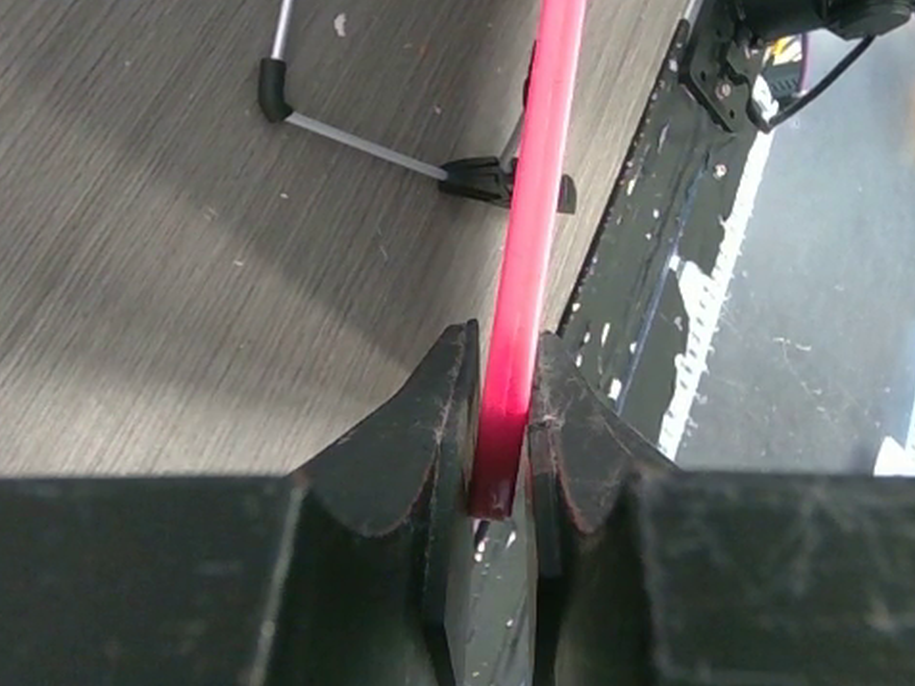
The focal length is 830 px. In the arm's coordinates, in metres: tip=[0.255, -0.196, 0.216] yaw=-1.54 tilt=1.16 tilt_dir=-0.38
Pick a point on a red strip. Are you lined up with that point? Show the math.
Red strip: pixel (518, 312)
Where the gripper would land, going straight down: (119, 346)
Offset right in the image ≈ -0.027 m, after correcting for the viewing angle (in raw pixels, the point is right of the landing spot)
Offset up in the image ≈ 0.004 m
Image right, in the arm's axes = (cos(yaw), sin(yaw)) = (cos(-1.54), sin(-1.54)) = (0.031, -1.000)
Image up, in the arm's axes = (-sin(yaw), cos(yaw)) = (1.000, 0.031)
Move = offset right * image right + offset up * image up = -0.027 * (0.031, -1.000) + 0.004 * (1.000, 0.031) = (0.003, 0.027) m
Goal = tip + move = (0.255, -0.196) + (0.003, 0.027) = (0.258, -0.169) m
Length of the move = sqrt(0.003^2 + 0.027^2) = 0.027 m
Lined up (within 0.02 m)? 0.027 >= 0.02, so no
